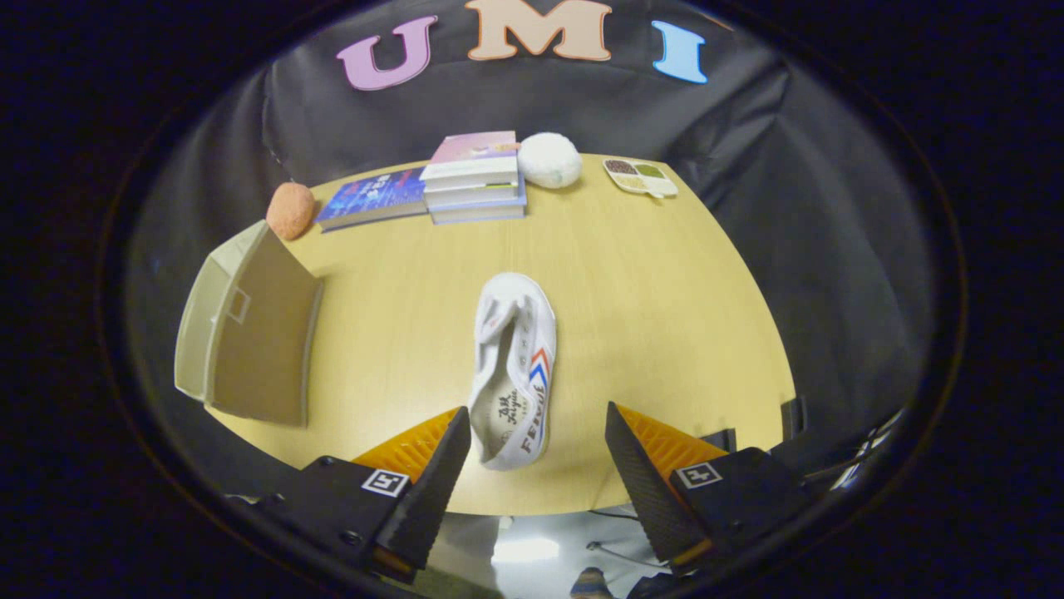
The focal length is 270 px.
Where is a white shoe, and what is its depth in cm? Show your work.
Location: (512, 371)
Opposite edges: (474, 369), (552, 375)
Size in pixels = √((552 - 474)² + (375 - 369)²) = 78 px
True size ≈ 7.5 cm
Depth = focal length × true size / size in pixels = 270 × 7.5 / 78 = 26.0 cm
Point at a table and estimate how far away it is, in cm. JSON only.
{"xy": [664, 316], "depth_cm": 34.3}
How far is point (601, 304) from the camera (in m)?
0.35
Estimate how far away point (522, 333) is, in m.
0.27
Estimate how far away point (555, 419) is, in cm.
26.9
